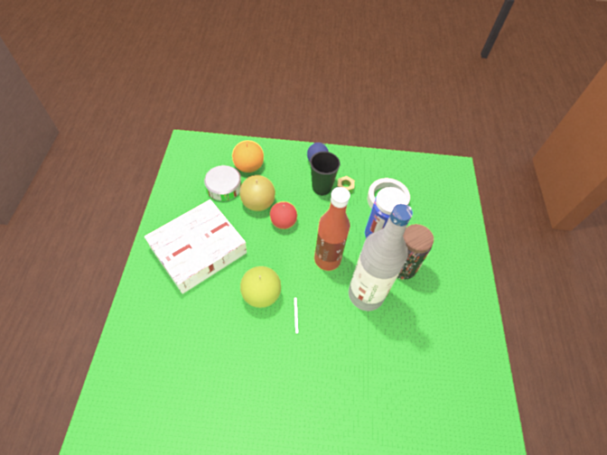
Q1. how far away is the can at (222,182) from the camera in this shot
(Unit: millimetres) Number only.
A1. 952

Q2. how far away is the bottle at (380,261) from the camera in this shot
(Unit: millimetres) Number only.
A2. 675

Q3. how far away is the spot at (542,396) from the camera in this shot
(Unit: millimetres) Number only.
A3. 1535

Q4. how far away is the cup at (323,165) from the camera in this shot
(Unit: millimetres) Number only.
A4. 974

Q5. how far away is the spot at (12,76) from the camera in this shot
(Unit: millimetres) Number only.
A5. 1756

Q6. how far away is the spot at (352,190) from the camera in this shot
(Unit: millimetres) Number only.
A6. 987

